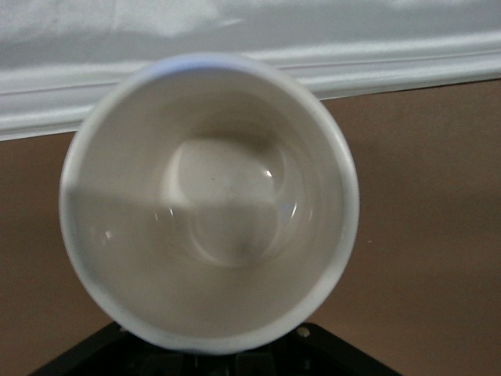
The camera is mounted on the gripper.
I'd like to know the width of the mug.
A. 96 mm B. 49 mm
Answer: A
How far off is the mug from whoever took this picture?
A. 94 mm B. 182 mm
Answer: B
